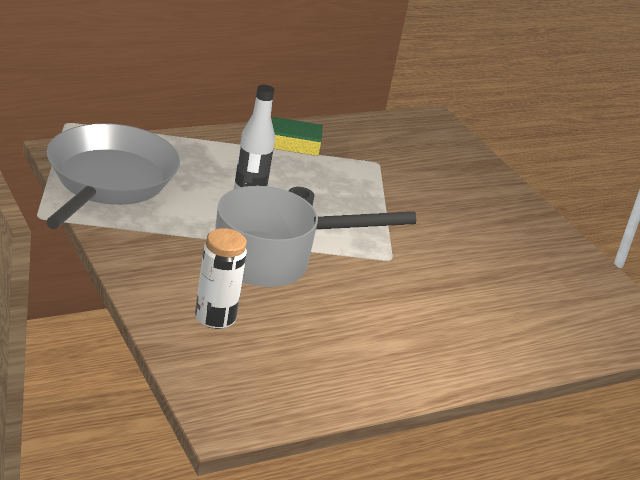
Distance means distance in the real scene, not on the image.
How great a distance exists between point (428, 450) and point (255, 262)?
34.66 inches

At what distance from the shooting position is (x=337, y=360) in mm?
1964

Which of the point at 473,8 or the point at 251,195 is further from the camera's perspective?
the point at 473,8

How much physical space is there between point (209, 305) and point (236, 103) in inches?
38.24

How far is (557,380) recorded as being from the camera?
6.607ft

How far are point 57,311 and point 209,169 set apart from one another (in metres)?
0.743

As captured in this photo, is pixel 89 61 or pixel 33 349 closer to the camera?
pixel 89 61

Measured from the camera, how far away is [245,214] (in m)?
2.201

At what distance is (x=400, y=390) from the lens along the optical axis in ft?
6.324

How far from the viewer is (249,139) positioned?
222.1 centimetres

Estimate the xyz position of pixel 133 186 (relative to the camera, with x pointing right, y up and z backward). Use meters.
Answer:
(-0.339, 0.097, -2.286)

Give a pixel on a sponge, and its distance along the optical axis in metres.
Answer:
(297, 136), 2.478 metres

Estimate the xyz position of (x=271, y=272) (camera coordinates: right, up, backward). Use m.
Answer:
(-0.080, -0.054, -2.081)

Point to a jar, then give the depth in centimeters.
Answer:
(220, 278), 192.2 centimeters

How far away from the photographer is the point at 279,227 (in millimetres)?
2218

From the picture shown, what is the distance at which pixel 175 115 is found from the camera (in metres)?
2.777

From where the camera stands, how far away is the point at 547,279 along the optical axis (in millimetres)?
2261

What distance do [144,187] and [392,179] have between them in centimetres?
52.3

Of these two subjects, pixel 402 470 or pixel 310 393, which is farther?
pixel 402 470
